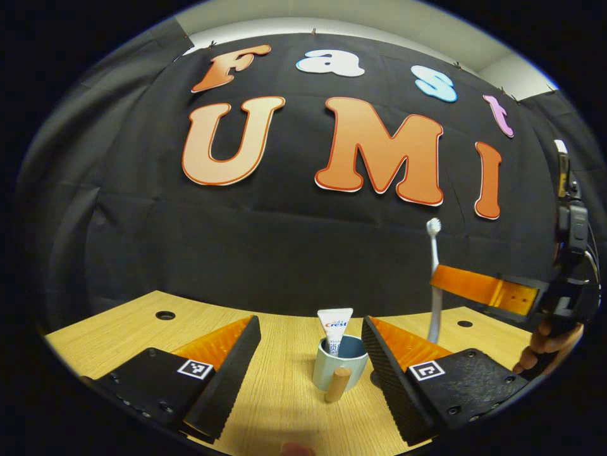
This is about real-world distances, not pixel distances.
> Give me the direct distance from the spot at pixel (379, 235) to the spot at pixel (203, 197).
around 48.7 cm
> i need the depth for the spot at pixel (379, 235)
around 51.1 cm
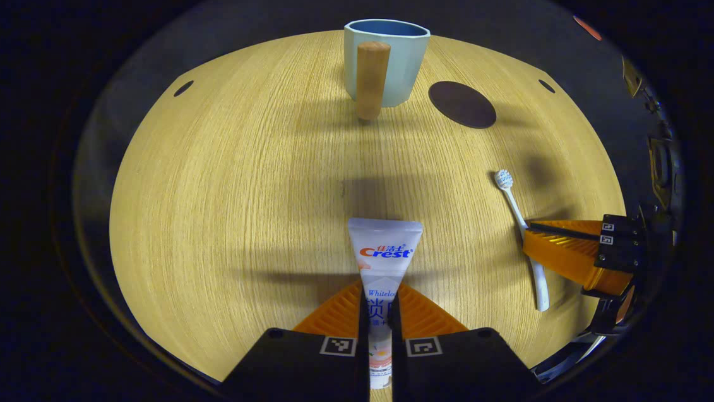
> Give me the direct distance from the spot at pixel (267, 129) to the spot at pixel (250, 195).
around 8.8 cm
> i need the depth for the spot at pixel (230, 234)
around 16.5 cm
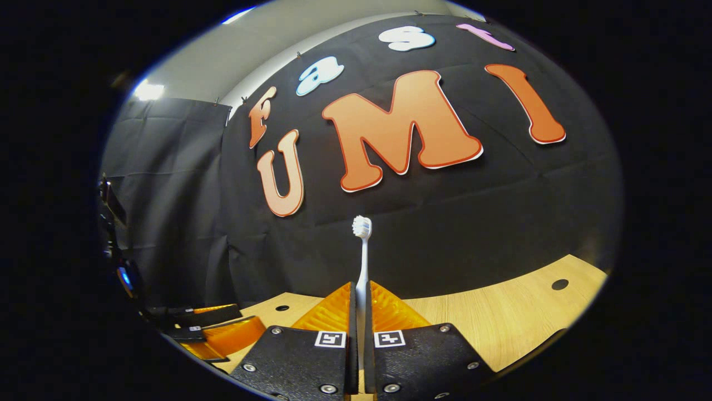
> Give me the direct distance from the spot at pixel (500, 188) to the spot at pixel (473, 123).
around 17.1 cm
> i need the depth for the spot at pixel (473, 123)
around 29.0 cm
